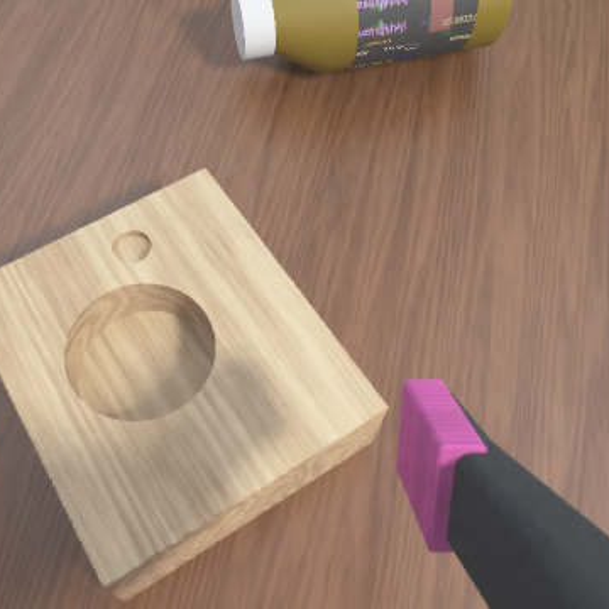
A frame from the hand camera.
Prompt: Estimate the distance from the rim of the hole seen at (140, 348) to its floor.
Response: Approximately 0.8 in

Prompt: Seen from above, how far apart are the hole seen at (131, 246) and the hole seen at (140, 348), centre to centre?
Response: Approximately 1.5 in

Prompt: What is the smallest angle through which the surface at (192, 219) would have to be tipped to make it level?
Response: Approximately 0°

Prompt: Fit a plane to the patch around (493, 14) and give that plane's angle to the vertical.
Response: Approximately 12°

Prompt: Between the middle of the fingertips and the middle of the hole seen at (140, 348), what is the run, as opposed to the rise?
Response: Approximately 1.9 in

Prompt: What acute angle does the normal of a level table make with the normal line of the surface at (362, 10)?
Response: Approximately 56°

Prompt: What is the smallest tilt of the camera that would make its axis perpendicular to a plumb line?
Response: Approximately 61°

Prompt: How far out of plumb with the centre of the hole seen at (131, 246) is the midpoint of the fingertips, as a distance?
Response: Approximately 3.3 in

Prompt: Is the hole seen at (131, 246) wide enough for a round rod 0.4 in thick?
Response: Yep

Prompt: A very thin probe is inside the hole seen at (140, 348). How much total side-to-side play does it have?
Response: Approximately 1.9 in

